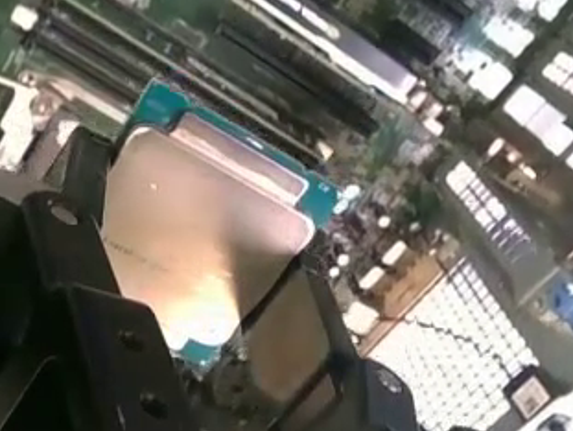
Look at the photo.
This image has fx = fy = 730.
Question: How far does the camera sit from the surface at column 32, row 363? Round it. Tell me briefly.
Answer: The surface at column 32, row 363 sits about 9 cm away.

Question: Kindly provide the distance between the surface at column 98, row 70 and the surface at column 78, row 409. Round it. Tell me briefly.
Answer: It comes to 27 cm.

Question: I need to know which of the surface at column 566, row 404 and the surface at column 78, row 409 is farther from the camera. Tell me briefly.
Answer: The surface at column 566, row 404 sits farther back.

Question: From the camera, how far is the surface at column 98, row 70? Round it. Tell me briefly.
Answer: I'd estimate 32 cm.

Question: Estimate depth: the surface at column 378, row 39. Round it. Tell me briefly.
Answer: I'd estimate 34 cm.

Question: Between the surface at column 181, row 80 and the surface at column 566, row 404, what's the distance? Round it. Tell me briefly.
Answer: That's roughly 20 cm.

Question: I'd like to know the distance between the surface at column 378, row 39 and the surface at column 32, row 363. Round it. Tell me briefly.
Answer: About 28 cm.

